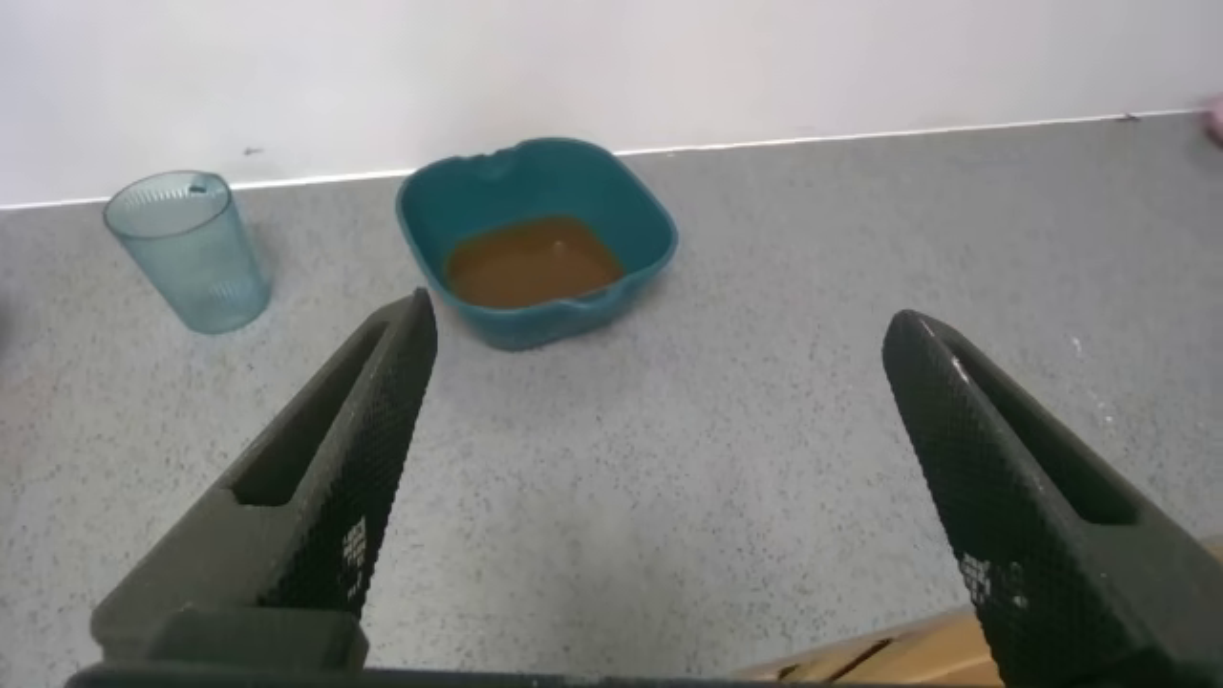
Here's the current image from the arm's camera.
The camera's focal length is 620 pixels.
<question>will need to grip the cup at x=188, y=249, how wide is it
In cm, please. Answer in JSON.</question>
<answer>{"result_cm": 8.1}</answer>
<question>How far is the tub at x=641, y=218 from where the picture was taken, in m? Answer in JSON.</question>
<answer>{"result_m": 0.556}</answer>
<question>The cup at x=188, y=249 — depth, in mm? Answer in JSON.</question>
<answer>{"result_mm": 448}</answer>
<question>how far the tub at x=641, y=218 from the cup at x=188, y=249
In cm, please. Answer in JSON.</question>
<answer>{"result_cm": 35.5}</answer>
